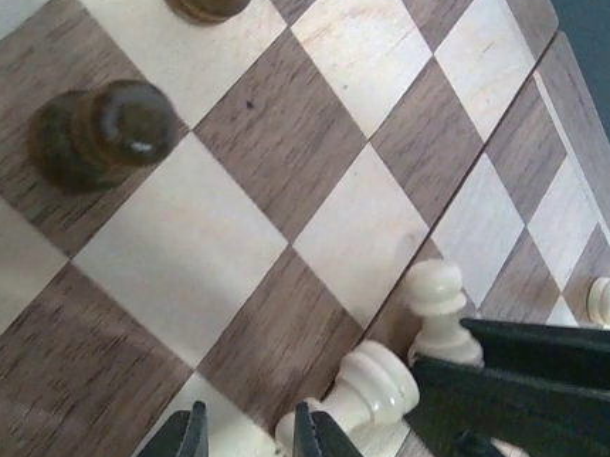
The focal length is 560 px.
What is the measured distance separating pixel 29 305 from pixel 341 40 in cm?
8.0

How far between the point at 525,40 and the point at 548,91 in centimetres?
1.7

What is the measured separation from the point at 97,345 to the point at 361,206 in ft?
0.205

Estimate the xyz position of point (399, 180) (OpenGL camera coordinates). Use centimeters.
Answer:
(2.1, 1.1, -13.0)

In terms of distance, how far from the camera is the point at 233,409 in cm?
10.2

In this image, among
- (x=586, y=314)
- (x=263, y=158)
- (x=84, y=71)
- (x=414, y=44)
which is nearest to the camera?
(x=84, y=71)

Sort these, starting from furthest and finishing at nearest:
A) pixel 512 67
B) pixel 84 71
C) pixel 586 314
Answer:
pixel 586 314, pixel 512 67, pixel 84 71

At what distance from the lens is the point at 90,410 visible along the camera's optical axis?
85 millimetres

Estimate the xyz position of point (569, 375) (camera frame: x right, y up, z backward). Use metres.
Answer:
(0.053, -0.030, -0.117)

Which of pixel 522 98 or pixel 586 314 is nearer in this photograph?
pixel 522 98

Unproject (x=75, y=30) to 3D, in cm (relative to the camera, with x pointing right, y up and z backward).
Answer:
(-3.6, 3.1, -8.4)

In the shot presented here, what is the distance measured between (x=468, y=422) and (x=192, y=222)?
66mm

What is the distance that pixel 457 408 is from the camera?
112mm

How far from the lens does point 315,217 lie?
114 mm

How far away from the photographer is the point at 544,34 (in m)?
0.167

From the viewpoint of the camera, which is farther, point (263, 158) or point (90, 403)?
point (263, 158)

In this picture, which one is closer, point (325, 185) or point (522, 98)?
point (325, 185)

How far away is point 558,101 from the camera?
172 mm

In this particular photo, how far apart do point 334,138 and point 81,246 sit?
0.185 ft

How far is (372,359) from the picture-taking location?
0.370 feet

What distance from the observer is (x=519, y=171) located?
16.0cm

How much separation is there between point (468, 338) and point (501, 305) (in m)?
0.038

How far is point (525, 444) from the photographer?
101mm
